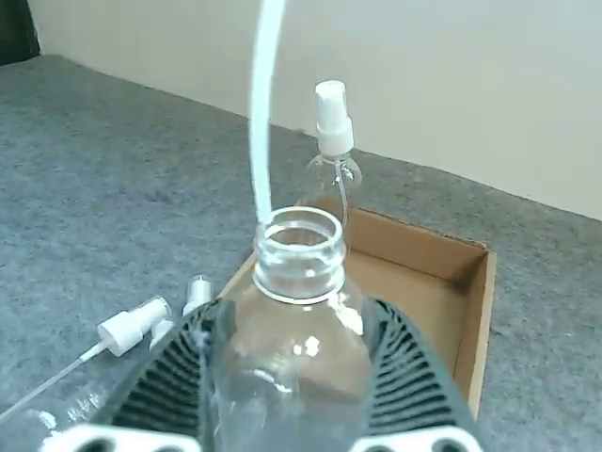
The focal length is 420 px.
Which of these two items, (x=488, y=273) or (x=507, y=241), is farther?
(x=507, y=241)

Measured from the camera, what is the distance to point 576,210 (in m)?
0.436

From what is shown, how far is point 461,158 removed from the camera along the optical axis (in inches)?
18.17

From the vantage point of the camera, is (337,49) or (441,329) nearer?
(441,329)

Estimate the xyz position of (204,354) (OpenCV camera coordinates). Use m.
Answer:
(-0.024, 0.029, 0.097)

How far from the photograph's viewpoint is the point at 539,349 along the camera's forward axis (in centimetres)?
29.4

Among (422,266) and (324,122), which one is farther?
(422,266)

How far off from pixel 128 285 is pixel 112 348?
61 mm

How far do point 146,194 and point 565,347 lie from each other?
0.367 metres

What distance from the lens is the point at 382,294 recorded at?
320 millimetres

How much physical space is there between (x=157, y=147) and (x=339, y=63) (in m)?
0.221

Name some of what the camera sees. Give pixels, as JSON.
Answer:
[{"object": "clear bottle", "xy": [296, 324]}]

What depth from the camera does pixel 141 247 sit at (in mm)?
342

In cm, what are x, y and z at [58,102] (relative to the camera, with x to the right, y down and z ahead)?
(-32.2, -15.8, 54.1)

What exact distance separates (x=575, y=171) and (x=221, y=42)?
41.9 cm

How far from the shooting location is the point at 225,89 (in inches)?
21.73

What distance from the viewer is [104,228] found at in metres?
0.357

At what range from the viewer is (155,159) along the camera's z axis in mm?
452
